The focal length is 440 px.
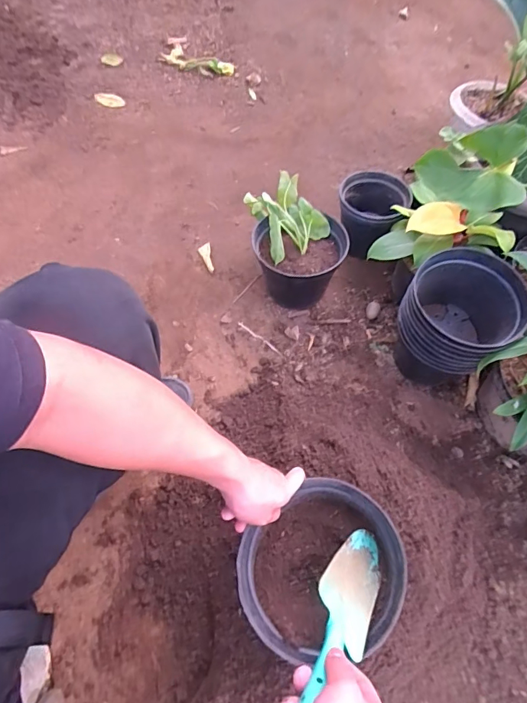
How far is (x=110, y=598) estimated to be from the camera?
2.076 ft

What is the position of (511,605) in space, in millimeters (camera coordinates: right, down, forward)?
(364, 372, 639)

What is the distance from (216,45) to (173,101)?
194 mm

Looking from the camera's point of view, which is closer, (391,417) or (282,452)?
(282,452)

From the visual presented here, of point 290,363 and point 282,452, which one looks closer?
point 282,452

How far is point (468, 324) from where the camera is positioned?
74.3 cm

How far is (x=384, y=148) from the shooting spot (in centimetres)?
105.8

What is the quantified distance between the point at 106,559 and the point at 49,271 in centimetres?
46.4

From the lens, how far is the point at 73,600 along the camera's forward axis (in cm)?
63.1

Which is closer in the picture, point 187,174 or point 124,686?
point 124,686

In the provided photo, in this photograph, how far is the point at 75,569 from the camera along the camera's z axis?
0.647 meters

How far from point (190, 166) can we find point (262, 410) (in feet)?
2.026

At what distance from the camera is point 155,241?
2.976 ft

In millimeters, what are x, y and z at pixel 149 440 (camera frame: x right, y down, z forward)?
(-86, 68, 343)

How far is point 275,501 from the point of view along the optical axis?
45.4 cm

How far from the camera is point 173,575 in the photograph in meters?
0.632

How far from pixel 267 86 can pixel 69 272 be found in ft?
3.125

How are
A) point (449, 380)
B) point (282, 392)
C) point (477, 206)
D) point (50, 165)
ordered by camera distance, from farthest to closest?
point (50, 165), point (449, 380), point (282, 392), point (477, 206)

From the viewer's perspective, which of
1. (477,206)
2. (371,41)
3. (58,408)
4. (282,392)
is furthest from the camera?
(371,41)

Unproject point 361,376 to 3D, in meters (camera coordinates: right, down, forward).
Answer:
(0.180, 0.045, 0.799)

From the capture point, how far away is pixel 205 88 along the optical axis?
1094 millimetres

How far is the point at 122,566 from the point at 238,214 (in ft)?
2.272

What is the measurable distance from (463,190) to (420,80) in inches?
30.51
